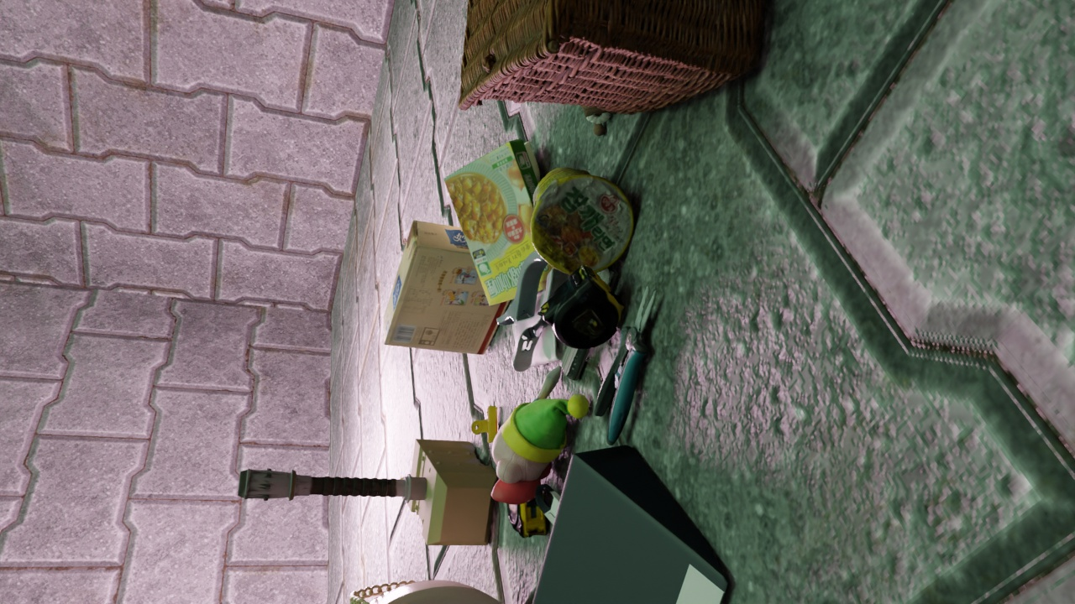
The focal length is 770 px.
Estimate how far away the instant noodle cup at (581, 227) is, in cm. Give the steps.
Endpoints: (569, 168), (569, 274)
Actual size ≈ 10.6 cm
Apparent size = 274 - 168 = 106 px
Depth = focal length × actual size / apparent size = 770 × 10.6 / 106 = 77.0 cm
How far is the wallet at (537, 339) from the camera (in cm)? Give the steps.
Endpoints: (539, 313), (538, 366)
Actual size ≈ 6.1 cm
Apparent size = √((539 - 538)² + (366 - 313)²) = 53 px
Depth = focal length × actual size / apparent size = 770 × 6.1 / 53 = 88.6 cm
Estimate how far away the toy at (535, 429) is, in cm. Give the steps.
Endpoints: (573, 394), (503, 503)
Actual size ≈ 13.9 cm
Apparent size = √((573 - 503)² + (503 - 394)²) = 130 px
Depth = focal length × actual size / apparent size = 770 × 13.9 / 130 = 82.3 cm
